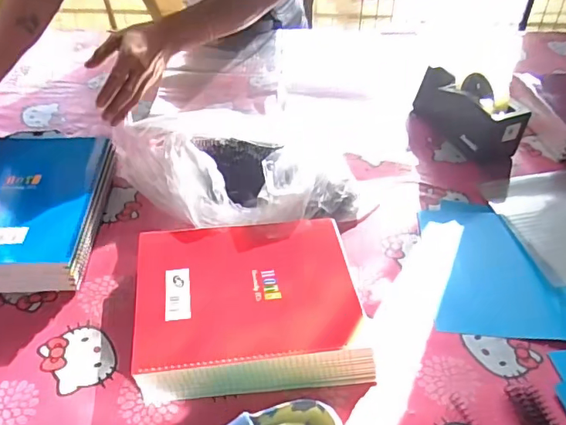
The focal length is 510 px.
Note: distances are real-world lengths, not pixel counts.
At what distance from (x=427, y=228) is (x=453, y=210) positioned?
0.061 meters

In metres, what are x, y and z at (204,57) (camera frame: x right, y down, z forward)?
(-0.184, -0.363, 1.191)

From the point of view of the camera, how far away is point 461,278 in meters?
0.670

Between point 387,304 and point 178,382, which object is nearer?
point 178,382

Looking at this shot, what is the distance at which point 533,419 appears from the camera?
1.725ft

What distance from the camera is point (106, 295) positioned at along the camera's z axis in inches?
24.68

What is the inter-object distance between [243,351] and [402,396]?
0.176m

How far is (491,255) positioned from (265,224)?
0.311 meters

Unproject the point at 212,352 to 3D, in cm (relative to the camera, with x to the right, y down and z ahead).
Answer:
(-7.4, 14.7, 53.2)

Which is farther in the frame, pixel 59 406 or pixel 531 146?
pixel 531 146

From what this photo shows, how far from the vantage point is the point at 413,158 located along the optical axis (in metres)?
0.873

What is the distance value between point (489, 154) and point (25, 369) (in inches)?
29.02

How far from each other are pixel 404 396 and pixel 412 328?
92mm

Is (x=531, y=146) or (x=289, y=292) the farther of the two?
(x=531, y=146)

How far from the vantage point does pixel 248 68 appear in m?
1.095

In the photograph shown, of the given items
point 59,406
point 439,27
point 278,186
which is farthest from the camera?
point 439,27

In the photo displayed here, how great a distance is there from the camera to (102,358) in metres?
0.561

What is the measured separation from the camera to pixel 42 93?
0.982 meters

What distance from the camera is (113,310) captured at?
61.2 cm

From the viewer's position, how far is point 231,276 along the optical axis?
605 mm

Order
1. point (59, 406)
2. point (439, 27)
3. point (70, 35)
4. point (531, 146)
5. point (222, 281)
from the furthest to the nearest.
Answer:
point (439, 27), point (70, 35), point (531, 146), point (222, 281), point (59, 406)

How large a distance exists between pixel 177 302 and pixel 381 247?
0.295 m

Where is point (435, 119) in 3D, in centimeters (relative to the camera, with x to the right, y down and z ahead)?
(27.8, -17.0, 92.9)
